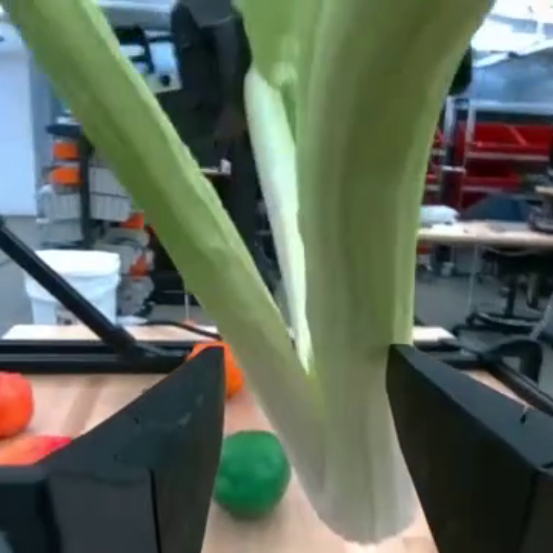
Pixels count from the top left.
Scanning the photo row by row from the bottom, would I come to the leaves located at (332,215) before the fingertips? No
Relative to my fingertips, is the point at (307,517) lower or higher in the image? Lower
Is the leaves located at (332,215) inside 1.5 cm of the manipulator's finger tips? No
